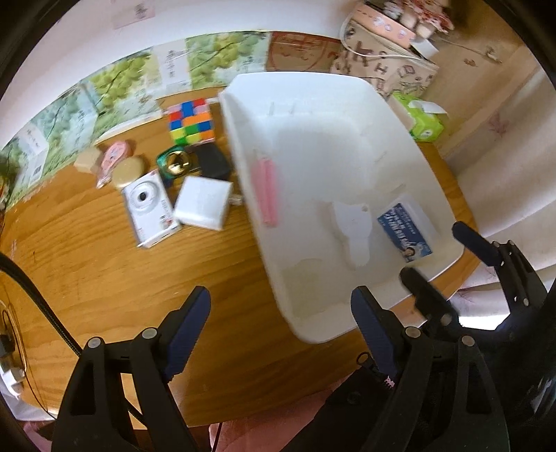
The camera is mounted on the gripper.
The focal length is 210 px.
Operator: Give me the range from the camera to the white bin at 431,174. Answer in cm.
Robot: 22.8
Operator: Would you say the black block at 212,160 sits under 16 cm away from the camera? True or false?
Robot: false
Operator: Estimate the true distance between the colour cube at 190,120 and the spot at 145,373. Answer in cm.
Robot: 26.8
